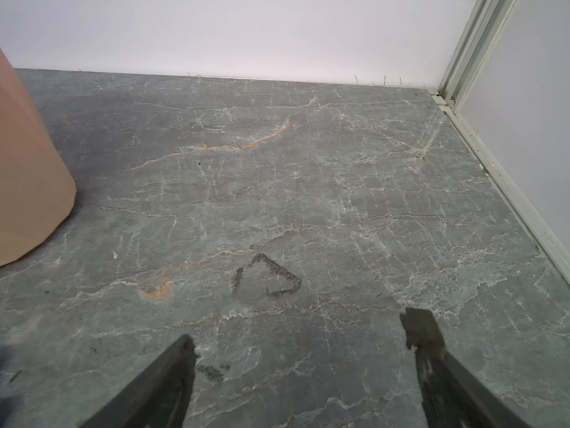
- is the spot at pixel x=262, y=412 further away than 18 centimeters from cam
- no
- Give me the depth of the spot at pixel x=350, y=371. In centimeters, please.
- 15.3 centimeters
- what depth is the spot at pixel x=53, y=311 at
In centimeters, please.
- 17.7 centimeters
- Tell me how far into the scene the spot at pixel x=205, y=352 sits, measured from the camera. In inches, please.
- 6.3 inches
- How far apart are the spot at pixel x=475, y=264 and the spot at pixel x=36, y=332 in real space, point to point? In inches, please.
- 12.1 inches
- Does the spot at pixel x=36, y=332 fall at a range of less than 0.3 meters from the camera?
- yes
